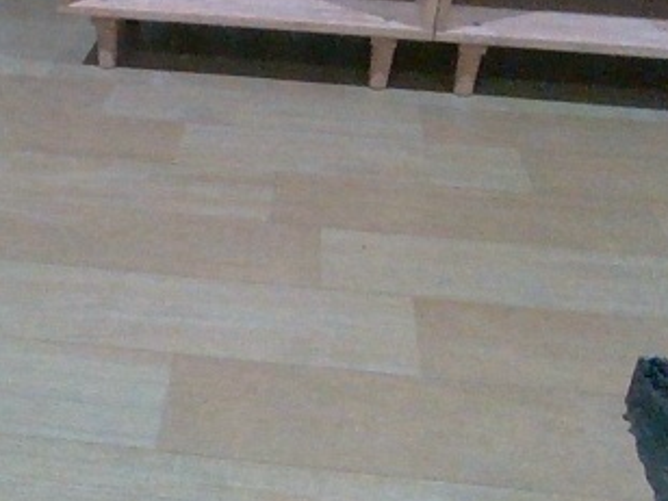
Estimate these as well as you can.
I'd like the distance from the camera to the spot at pixel (215,120). Use centimeters. -> 128
What's the distance to the spot at pixel (640,430) from the camera position, in centimeters? -> 11
How far away from the viewer does the spot at pixel (196,426) sit, in centimeters? -> 78
